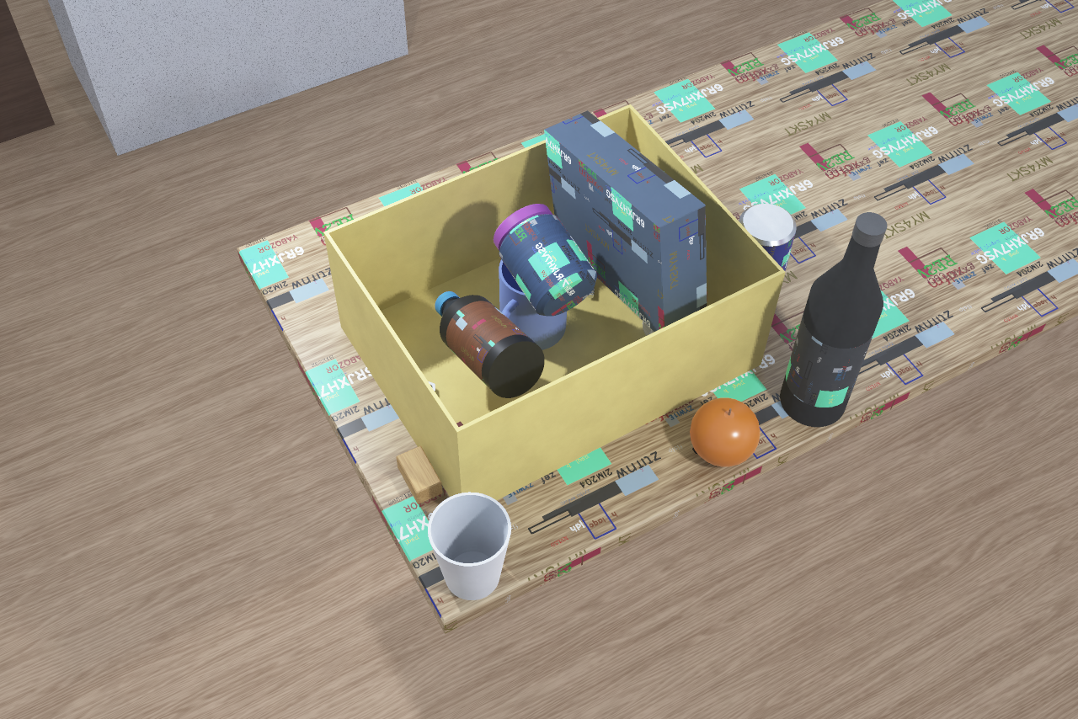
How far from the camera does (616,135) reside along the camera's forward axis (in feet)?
4.60

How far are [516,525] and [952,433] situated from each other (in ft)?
4.63

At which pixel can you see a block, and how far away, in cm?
(419, 475), 137.3 cm

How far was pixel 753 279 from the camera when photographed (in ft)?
4.66

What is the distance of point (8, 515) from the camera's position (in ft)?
7.76

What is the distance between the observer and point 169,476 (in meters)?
2.42

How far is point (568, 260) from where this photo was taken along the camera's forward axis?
135.2 cm

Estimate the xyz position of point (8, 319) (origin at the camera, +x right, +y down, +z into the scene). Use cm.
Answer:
(-109.9, -8.3, 263.5)

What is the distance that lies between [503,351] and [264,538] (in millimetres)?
1181

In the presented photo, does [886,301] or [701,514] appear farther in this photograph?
[701,514]

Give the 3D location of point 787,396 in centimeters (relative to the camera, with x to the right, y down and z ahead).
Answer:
(28.1, 4.2, 143.9)

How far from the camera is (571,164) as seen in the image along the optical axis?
55.20 inches

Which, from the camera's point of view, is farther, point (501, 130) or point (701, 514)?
point (501, 130)

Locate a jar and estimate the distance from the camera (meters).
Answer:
[544, 260], 1.351 meters

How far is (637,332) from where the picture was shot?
1.52 metres

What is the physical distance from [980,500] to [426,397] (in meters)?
1.49

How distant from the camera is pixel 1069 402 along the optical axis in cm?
254.9

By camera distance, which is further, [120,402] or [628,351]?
[120,402]

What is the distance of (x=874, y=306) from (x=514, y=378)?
0.38 m
